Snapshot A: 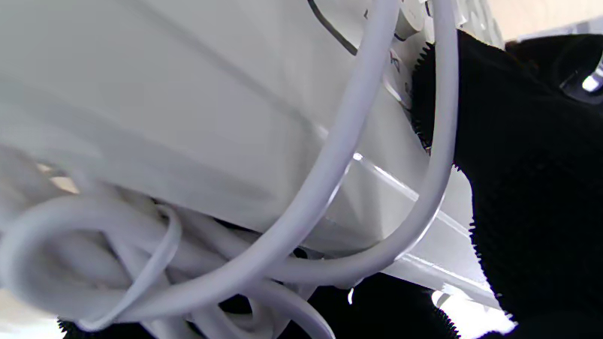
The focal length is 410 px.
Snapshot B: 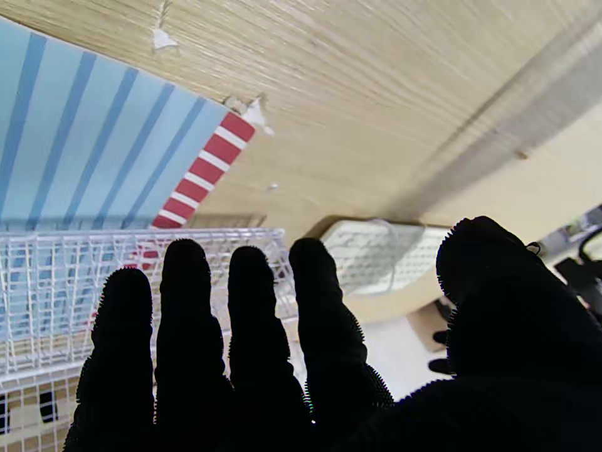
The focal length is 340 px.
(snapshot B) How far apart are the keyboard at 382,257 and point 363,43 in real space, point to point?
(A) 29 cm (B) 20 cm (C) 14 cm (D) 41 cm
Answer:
A
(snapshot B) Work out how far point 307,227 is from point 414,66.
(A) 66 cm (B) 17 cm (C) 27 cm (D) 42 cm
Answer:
B
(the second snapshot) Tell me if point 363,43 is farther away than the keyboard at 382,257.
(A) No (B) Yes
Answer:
A
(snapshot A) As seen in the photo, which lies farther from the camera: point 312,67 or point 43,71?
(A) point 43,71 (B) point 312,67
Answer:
B
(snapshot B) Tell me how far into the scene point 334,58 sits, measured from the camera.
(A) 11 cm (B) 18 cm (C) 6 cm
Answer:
B
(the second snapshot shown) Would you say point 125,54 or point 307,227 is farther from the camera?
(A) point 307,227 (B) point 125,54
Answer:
A
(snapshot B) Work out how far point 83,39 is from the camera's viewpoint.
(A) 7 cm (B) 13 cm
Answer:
B
